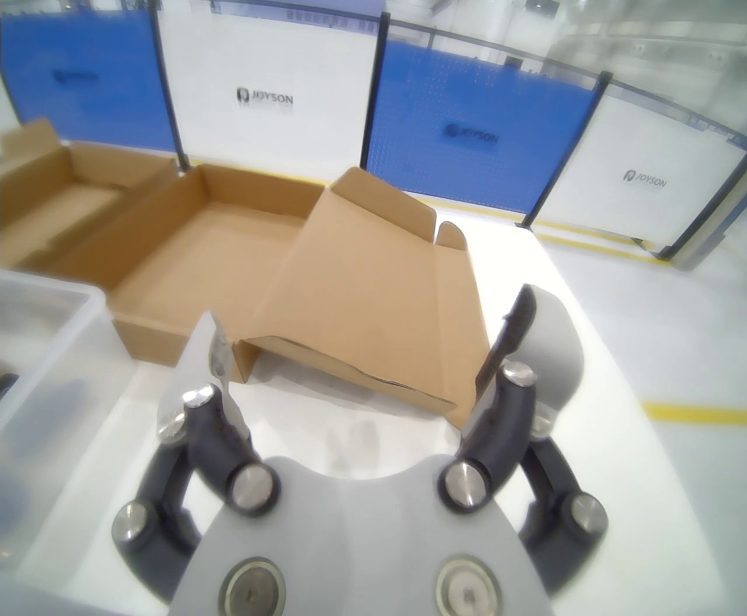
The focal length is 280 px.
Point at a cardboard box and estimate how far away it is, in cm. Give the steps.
Position in the image: (338, 279)
Opposite edges: (97, 231), (481, 312)
Size in pixels = √((481 − 97)² + (312 − 231)²) = 392 px
Physical size ≈ 48.8 cm
Depth = focal length × physical size / size in pixels = 280 × 48.8 / 392 = 34.9 cm
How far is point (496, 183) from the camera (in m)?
2.335
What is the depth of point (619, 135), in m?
2.034
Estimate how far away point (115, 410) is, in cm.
23.9
